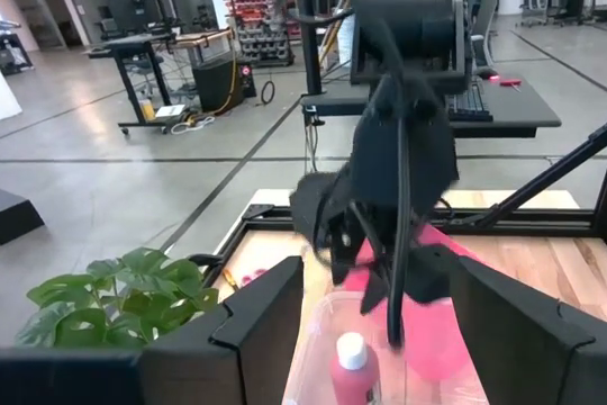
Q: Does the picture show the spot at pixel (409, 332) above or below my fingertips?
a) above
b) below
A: b
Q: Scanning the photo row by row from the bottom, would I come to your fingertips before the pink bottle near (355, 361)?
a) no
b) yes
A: a
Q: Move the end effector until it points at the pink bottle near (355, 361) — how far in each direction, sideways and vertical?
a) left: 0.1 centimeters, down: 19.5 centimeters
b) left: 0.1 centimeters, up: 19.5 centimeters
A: a
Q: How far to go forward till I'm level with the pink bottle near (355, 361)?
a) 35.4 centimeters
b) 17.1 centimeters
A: b
